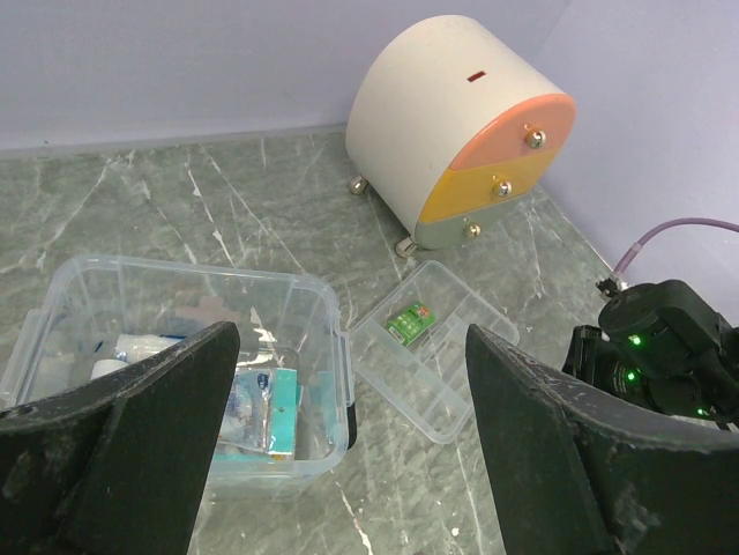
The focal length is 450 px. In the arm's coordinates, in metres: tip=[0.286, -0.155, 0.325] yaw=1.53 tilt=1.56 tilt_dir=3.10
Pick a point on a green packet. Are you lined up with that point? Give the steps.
Green packet: at (417, 318)
Where the gripper would land, going straight down: (255, 525)
Error right in the image ~ 0.149 m
Error up in the image ~ 0.228 m
Image right, in the arm's axes = (cos(yaw), sin(yaw)) = (cos(1.53), sin(1.53)) = (0.041, 0.999)
Image up, in the arm's axes = (-sin(yaw), cos(yaw)) = (-0.999, 0.041)
Move = error right * image right + error up * image up = 0.149 * (0.041, 0.999) + 0.228 * (-0.999, 0.041) = (-0.222, 0.158) m
New position = tip + move = (0.286, -0.155) + (-0.222, 0.158) = (0.064, 0.003) m
Length of the move = sqrt((-0.222)**2 + 0.158**2) = 0.272 m
Lined up (within 0.02 m)? 0.272 >= 0.02, so no
